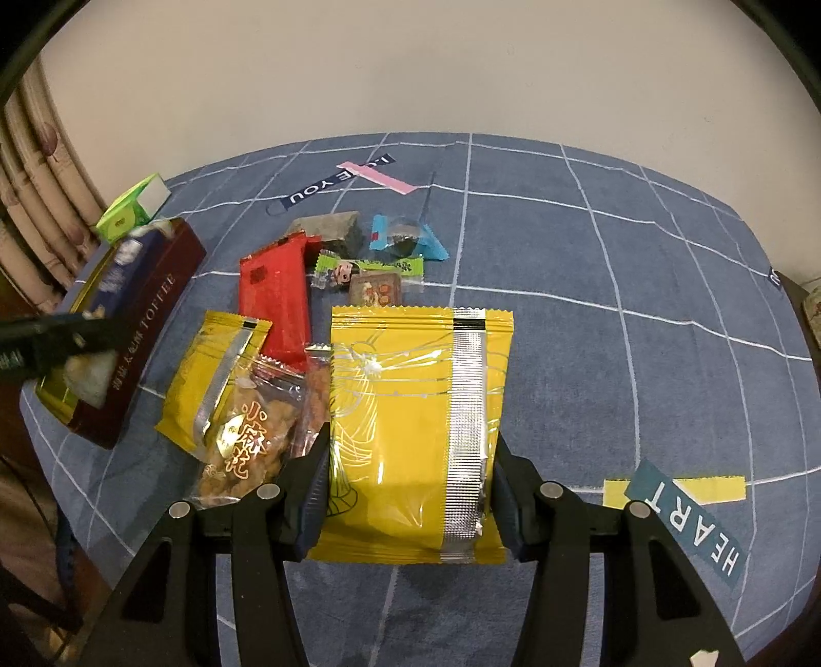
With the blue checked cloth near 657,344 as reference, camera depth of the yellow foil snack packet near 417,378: closer.
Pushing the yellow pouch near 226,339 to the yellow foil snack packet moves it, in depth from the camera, closer
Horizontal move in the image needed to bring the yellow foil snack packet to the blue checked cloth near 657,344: right.
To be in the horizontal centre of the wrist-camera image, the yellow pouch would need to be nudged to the right.
